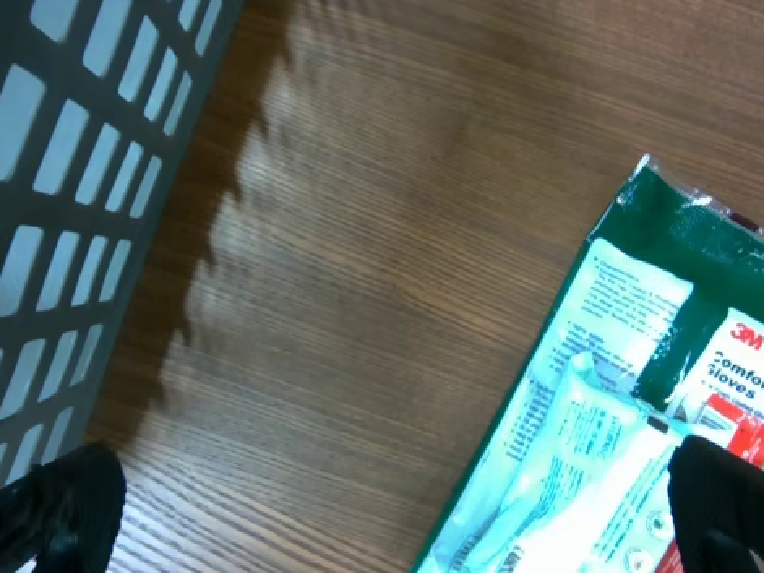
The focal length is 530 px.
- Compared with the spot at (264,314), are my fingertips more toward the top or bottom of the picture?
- bottom
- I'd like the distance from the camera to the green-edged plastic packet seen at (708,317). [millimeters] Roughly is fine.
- ~253 millimeters
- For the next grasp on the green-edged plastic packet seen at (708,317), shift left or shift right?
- right
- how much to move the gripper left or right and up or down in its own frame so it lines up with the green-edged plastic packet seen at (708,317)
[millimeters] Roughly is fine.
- right 151 millimeters; down 54 millimeters
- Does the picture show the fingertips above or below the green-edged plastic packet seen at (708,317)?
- below
